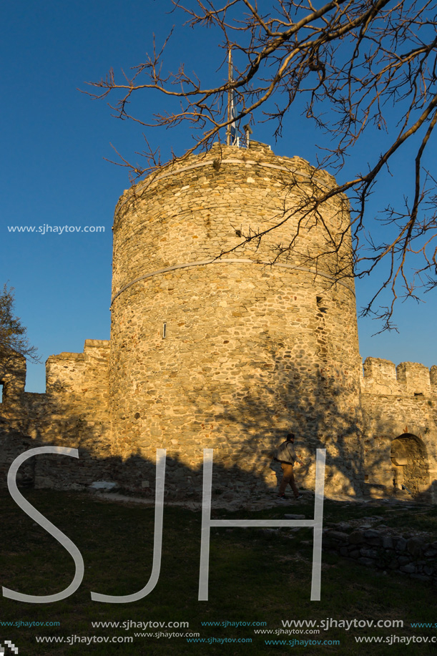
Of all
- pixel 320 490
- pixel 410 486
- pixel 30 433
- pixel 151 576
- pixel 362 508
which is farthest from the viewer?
pixel 410 486

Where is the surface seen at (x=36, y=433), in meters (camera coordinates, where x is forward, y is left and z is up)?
(13.27, 4.81, -2.80)

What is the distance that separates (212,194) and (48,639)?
390 inches

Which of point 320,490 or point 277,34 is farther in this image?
point 320,490

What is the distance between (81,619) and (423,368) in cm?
1451

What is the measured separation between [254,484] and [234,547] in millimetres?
3171

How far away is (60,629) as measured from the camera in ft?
15.5

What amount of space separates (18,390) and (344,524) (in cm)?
935

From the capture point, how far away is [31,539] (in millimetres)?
7699

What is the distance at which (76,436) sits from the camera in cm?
1348

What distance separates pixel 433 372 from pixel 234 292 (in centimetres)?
909

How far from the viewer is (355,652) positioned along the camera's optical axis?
4527 mm

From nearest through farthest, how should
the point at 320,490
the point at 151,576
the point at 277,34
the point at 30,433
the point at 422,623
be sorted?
1. the point at 277,34
2. the point at 422,623
3. the point at 151,576
4. the point at 320,490
5. the point at 30,433

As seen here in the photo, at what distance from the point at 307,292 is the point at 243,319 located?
1.82 metres

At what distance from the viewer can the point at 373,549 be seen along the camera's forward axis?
674 centimetres

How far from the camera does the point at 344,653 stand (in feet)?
14.8

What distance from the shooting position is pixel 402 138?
4.23 m

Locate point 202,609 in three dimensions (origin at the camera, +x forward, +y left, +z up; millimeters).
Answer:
(5305, 174, -2983)

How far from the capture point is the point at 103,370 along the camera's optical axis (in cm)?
1435

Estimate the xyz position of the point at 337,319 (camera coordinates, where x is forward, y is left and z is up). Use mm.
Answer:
(12711, -3029, 218)

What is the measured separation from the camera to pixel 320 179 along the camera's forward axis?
13.5 metres

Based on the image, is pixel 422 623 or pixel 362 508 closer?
pixel 422 623

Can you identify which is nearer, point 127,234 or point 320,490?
point 320,490
